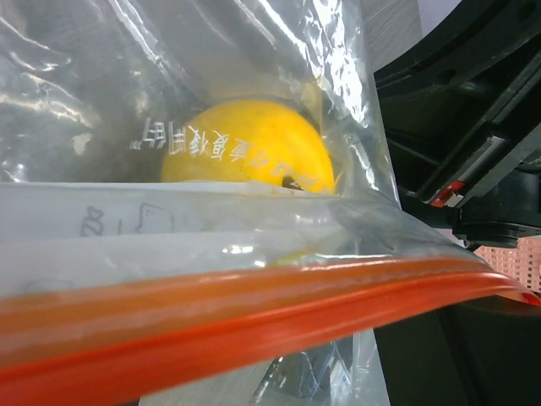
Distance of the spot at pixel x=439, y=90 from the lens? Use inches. I'd estimate 5.7 in.
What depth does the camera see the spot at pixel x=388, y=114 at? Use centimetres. 16.4 cm from the camera.
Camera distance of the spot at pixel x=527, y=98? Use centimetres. The spot at pixel x=527, y=98 sits about 13.7 cm away.
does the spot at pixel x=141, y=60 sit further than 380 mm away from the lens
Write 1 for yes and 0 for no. 0
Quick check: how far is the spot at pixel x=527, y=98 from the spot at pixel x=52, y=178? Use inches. My estimate is 7.7 in.
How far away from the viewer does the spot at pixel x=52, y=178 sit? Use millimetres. 130 mm from the camera.
